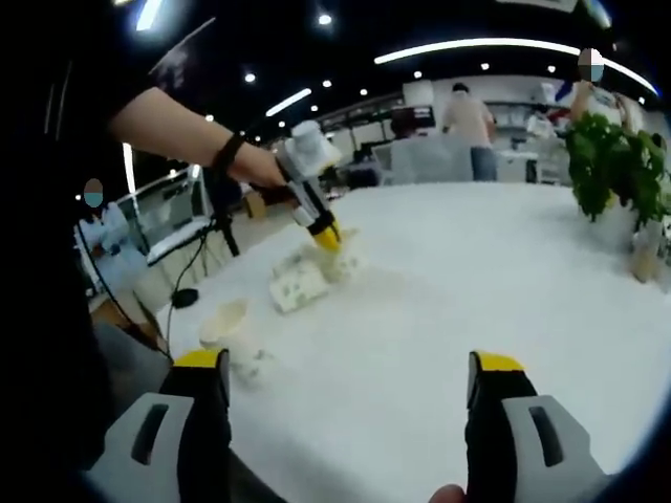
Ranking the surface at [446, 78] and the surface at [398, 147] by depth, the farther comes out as the surface at [446, 78].
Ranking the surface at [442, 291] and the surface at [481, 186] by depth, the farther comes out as the surface at [481, 186].
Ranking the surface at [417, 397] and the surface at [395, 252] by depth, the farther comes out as the surface at [395, 252].
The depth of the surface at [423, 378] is one hundred ninety-six millimetres.
